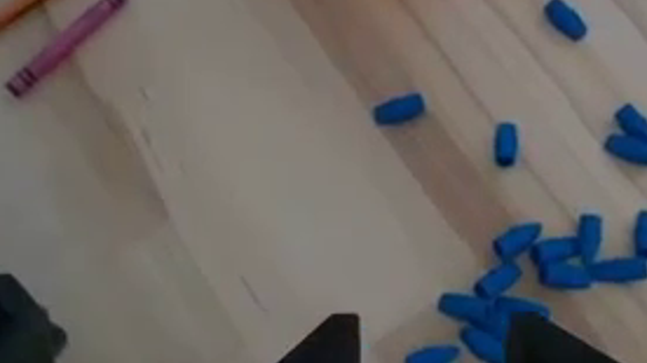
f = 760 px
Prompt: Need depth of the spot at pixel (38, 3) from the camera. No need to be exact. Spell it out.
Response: forty-two centimetres

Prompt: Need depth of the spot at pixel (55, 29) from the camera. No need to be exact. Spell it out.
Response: forty-one centimetres

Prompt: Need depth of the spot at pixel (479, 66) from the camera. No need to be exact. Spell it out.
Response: thirty-nine centimetres

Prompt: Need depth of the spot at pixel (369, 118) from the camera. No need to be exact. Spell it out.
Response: thirty-nine centimetres

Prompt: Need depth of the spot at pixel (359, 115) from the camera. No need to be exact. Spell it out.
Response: thirty-nine centimetres

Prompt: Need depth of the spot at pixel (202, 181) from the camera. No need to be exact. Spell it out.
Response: thirty-eight centimetres

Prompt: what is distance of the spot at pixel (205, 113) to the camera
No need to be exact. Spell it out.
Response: thirty-nine centimetres

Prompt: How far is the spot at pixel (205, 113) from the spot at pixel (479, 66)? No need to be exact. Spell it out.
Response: fourteen centimetres

